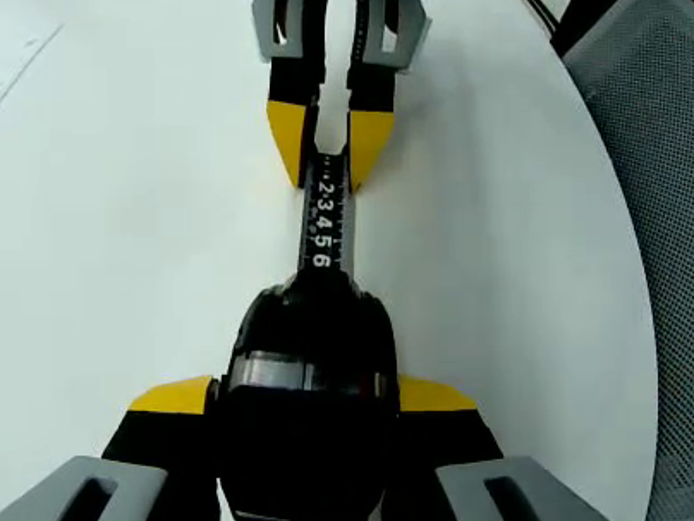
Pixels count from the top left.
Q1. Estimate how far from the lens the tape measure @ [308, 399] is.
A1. 7 centimeters.

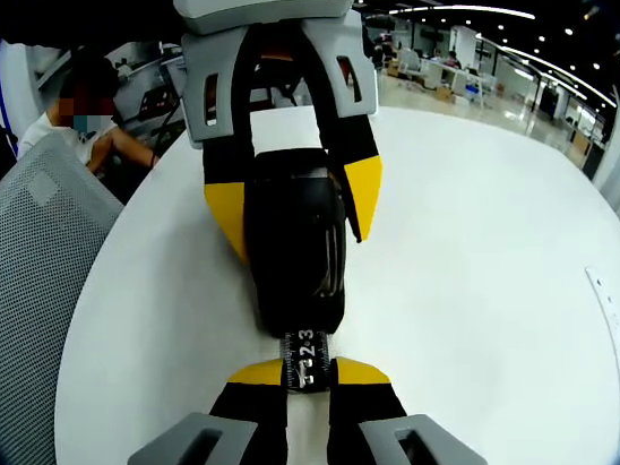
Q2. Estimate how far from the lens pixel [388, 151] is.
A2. 30 centimeters.

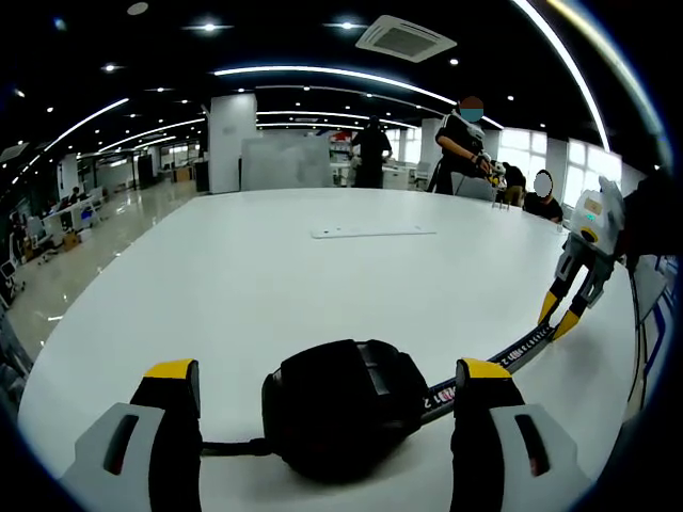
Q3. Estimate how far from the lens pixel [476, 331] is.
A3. 22 centimeters.

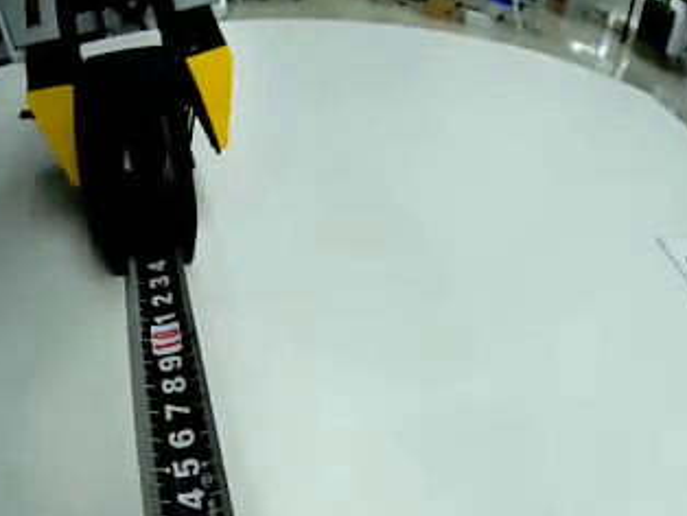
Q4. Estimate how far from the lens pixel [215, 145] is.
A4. 21 centimeters.

